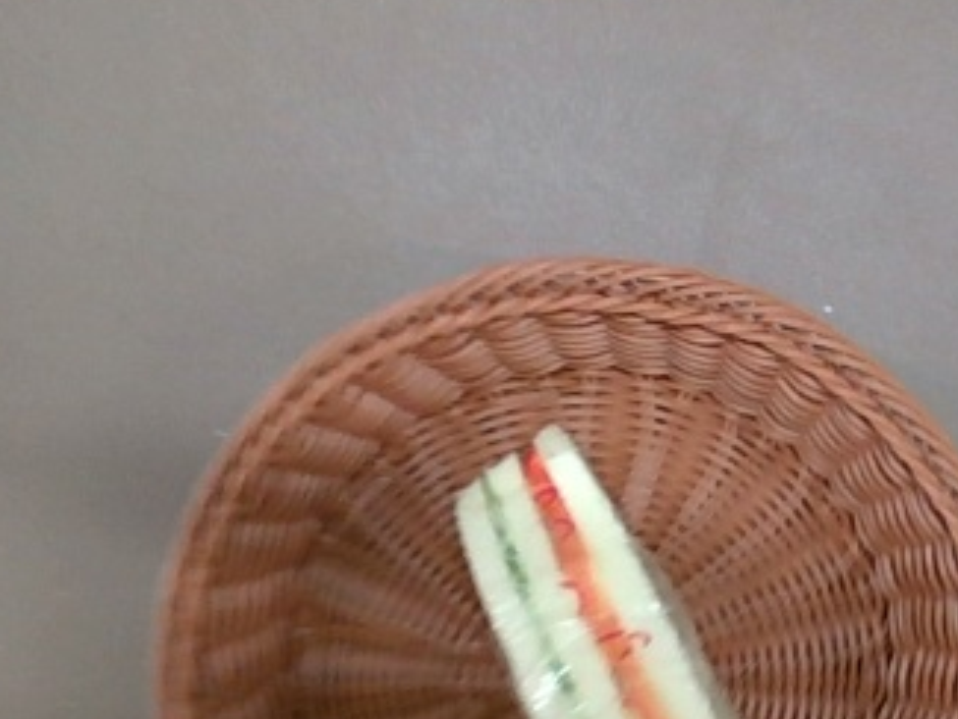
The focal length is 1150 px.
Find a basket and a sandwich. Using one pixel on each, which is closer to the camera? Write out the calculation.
Basket: at (871, 523), depth ≈ 40.3 cm
Sandwich: at (605, 667), depth ≈ 33.6 cm
Depths: 33.6 < 40.3
Answer: sandwich
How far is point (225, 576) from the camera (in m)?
0.389
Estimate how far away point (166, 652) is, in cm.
38.2
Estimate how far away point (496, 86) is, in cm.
40.7
